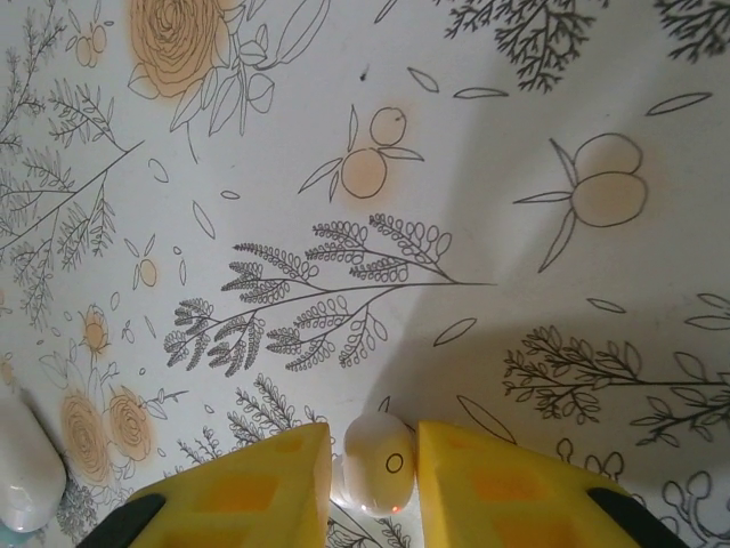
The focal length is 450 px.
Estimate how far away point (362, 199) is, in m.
0.098
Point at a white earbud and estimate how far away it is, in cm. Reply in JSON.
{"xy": [380, 466], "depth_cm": 9.1}
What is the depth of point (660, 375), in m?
0.072
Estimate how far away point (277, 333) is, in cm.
11.8
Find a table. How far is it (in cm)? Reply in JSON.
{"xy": [343, 137], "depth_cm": 9.8}
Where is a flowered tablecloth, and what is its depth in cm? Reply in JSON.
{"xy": [378, 171], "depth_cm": 9.5}
